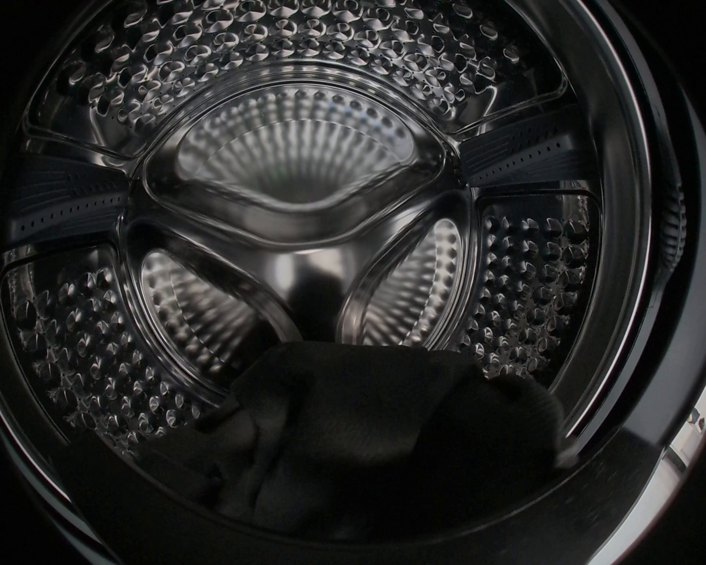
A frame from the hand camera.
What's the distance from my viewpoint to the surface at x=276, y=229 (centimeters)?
17.3

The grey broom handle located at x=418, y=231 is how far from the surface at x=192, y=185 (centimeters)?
not in the image

